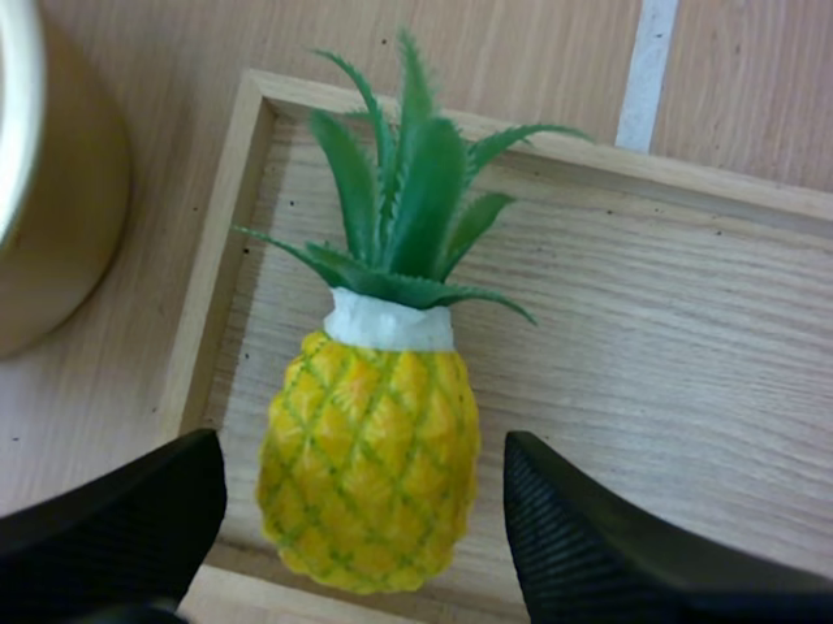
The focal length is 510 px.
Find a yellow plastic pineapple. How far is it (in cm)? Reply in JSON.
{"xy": [371, 455], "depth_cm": 10.8}
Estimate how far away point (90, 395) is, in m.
0.178
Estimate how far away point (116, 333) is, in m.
0.178
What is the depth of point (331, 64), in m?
0.180
